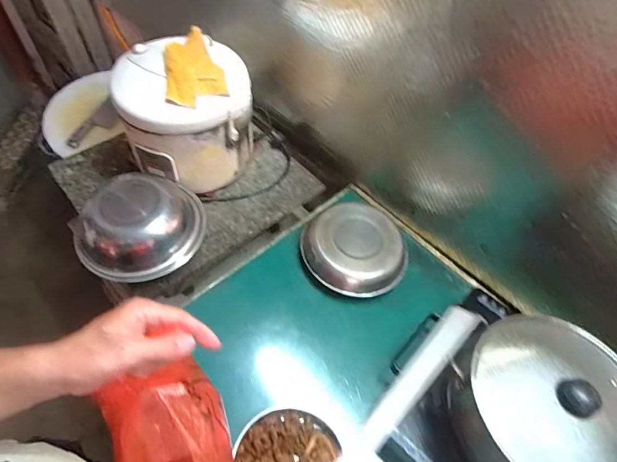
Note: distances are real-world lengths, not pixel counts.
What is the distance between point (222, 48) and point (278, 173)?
289 mm

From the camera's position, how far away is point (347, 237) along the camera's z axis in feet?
2.453

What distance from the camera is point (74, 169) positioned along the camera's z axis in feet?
2.893

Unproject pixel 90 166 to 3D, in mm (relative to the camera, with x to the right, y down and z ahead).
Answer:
(-505, -149, 887)

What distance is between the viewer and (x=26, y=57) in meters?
1.771

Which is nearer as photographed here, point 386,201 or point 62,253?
point 386,201

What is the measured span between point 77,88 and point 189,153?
0.635 m

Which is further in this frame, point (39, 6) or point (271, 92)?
point (39, 6)

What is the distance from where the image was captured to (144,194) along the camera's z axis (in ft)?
2.219

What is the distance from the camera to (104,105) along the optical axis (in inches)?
43.64

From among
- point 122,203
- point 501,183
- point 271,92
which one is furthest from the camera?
point 271,92

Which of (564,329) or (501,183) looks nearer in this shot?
(564,329)

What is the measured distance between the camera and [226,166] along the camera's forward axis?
0.813 metres

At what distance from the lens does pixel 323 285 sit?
75.1 cm

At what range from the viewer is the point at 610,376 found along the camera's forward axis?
519 millimetres

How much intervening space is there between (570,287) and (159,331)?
751 millimetres

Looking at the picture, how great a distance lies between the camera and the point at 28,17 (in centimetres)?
160.0

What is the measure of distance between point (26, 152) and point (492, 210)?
2021 mm

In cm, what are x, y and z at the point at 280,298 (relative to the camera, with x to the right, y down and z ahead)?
(-5.2, 12.6, 73.1)

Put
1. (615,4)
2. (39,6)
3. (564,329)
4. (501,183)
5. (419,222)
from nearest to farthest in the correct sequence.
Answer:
1. (615,4)
2. (564,329)
3. (501,183)
4. (419,222)
5. (39,6)

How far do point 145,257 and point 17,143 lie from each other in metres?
1.631

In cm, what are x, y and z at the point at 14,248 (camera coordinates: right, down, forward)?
(-125.2, 7.6, 161.5)

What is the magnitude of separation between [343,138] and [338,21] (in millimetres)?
287
